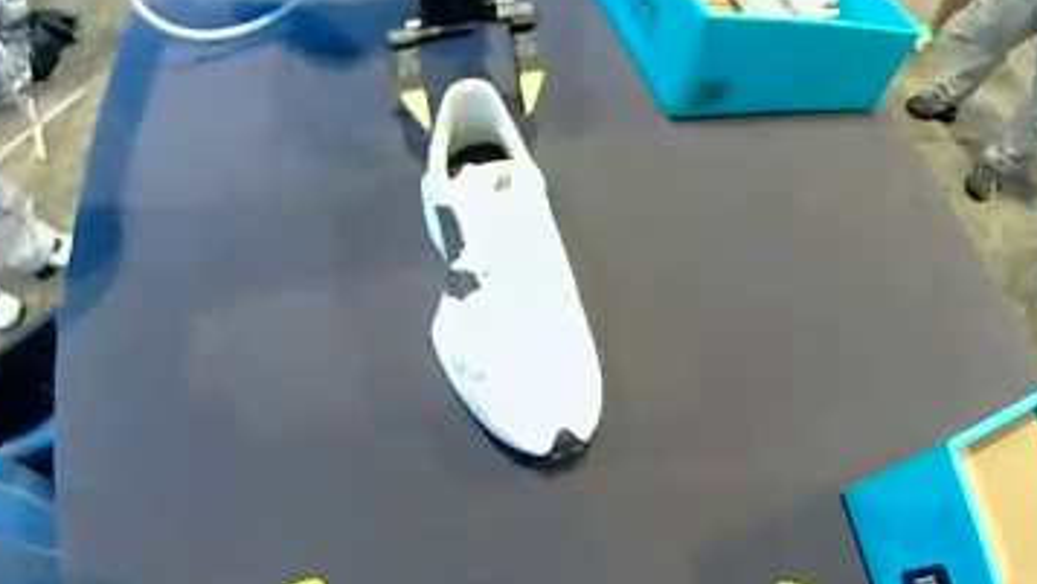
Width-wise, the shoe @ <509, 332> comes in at 8.9 cm.
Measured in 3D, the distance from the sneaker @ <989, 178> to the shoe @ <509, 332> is 210.4 cm.
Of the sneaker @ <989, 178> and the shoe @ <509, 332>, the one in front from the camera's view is the shoe.
